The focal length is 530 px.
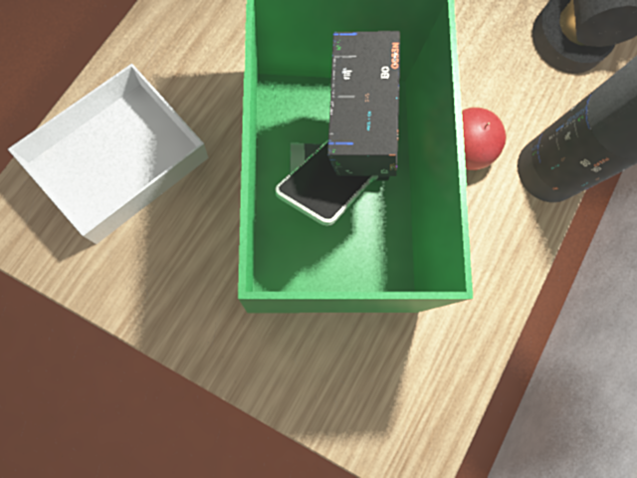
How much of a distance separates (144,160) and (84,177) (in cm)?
6.9

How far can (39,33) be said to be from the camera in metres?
1.391

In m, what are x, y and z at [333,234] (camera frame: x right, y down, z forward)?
(0.019, -0.005, 0.622)

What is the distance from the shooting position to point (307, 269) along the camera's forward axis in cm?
61.0

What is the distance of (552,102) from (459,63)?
135 mm

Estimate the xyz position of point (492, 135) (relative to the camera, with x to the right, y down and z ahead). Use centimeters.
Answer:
(19.9, -11.8, 59.6)

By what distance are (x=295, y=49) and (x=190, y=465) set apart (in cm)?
98.8

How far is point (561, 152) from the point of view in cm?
56.4

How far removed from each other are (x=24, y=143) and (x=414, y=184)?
1.423ft

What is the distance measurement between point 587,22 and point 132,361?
1124 millimetres

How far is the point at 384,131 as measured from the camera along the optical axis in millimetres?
474

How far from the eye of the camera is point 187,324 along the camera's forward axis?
23.20 inches

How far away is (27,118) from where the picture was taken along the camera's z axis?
52.85 inches

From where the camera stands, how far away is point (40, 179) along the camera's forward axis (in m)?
0.584

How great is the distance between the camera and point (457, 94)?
0.488 metres

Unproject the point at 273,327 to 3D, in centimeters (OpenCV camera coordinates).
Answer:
(-5.1, 10.0, 59.7)

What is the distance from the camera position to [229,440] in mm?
1227

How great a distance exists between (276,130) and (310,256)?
0.160 meters
